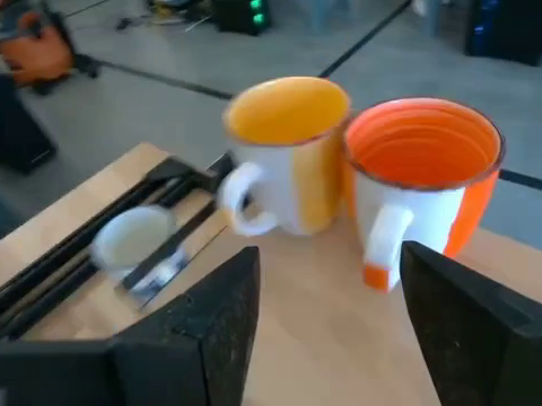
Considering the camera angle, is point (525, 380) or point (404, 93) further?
point (404, 93)

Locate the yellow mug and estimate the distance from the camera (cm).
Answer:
(288, 152), 23.4 cm

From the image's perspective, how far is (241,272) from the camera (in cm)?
8.8

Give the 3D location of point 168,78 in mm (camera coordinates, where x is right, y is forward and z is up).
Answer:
(-773, 2857, 951)

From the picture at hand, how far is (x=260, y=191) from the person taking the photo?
0.268 meters

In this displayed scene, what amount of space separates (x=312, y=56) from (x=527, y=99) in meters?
1.460

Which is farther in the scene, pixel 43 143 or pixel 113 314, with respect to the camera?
pixel 43 143

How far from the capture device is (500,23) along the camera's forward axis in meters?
2.202

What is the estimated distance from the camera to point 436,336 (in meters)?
0.081

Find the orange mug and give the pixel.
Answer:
(429,169)

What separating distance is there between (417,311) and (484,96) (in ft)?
7.969

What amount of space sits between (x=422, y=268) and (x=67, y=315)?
48.7 cm

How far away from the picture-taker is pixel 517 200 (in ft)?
5.015

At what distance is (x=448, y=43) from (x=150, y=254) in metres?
2.905

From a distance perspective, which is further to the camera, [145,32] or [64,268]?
[145,32]

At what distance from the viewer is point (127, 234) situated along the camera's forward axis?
1.302ft

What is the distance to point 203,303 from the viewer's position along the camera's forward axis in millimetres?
72

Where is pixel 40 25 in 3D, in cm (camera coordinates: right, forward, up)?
(-192.9, 319.4, 149.1)

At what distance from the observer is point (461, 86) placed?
2193 millimetres
